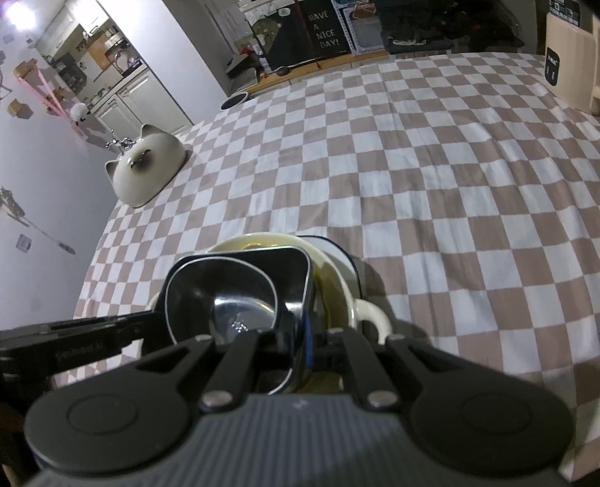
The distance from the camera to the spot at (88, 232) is 882 mm.
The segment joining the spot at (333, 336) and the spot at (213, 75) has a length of 2273 mm.
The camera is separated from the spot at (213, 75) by 1749 mm.
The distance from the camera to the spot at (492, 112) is 300 mm.
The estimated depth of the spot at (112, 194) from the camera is 1012 mm.
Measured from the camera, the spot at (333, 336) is 95 mm away.
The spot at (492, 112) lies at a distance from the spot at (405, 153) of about 171 mm.
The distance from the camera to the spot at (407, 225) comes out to 269 mm.
